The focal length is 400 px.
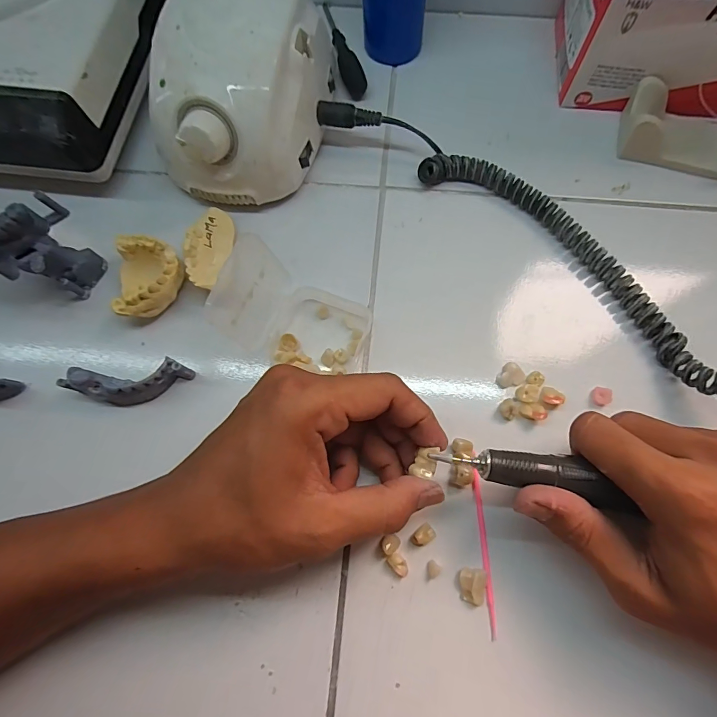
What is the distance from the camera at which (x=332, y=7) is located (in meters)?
0.351

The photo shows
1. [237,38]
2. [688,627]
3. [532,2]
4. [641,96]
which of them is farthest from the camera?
[532,2]

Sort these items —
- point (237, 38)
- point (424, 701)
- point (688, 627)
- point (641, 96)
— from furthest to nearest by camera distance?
point (641, 96) > point (237, 38) > point (424, 701) > point (688, 627)

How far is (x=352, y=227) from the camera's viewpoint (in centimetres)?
29.5

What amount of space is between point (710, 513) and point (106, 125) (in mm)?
409

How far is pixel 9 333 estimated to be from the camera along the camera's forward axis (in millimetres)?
288

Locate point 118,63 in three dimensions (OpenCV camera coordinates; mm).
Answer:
(-168, -209, 286)

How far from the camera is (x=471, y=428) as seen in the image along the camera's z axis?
0.810ft

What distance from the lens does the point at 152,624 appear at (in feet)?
0.749

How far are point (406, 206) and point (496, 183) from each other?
0.223 ft

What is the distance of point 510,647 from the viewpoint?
21.7cm

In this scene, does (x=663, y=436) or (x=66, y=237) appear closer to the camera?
(x=663, y=436)

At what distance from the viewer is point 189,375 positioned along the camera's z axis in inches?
10.39

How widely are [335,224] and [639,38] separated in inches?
9.38

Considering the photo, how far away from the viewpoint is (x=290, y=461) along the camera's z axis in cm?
18.1

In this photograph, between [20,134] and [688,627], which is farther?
[20,134]

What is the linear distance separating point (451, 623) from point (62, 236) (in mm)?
359

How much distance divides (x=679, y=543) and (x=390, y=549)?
136 millimetres

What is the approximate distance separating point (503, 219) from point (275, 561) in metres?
0.263

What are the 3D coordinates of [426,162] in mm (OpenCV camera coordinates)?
(51, -144, 288)

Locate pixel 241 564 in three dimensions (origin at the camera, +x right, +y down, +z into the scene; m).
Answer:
(-0.051, 0.091, 0.186)

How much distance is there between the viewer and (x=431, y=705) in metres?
0.212
